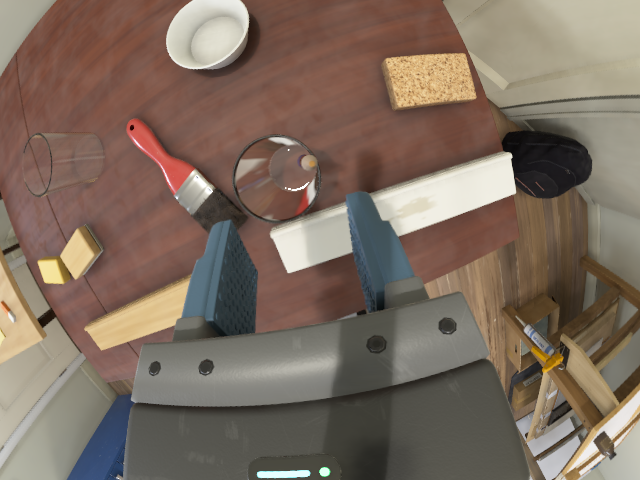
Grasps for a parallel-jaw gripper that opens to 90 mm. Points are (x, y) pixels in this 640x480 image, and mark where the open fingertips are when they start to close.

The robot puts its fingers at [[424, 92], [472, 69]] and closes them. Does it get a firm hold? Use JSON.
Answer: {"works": false, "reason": "finger_hits_object"}

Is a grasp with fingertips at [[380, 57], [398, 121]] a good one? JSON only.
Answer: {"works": false, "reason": "off_balance"}

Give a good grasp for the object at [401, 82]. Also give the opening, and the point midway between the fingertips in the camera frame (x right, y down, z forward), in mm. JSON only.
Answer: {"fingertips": [[418, 51], [434, 113]], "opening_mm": 83, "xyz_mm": [134, -197, 288]}

